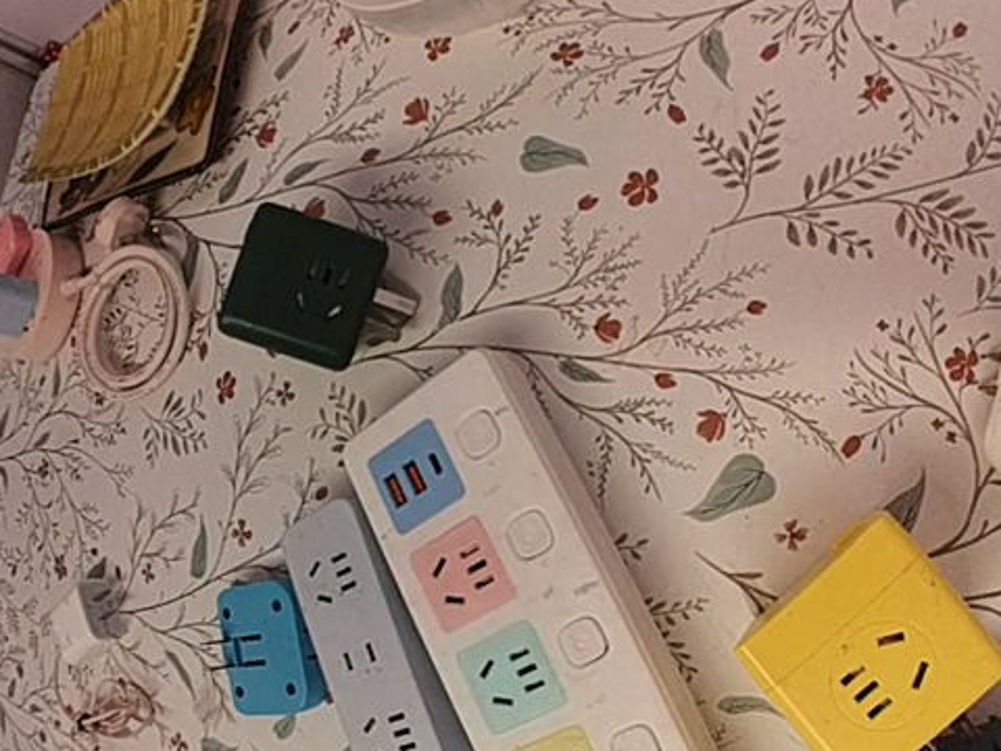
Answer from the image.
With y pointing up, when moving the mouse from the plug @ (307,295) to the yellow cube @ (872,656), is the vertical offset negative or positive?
Negative.
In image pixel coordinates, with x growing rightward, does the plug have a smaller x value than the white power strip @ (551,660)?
Yes.
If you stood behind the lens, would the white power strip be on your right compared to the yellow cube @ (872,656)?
No.
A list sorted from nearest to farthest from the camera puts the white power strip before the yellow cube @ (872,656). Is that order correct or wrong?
Wrong.
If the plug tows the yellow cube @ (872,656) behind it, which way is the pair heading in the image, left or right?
Left.
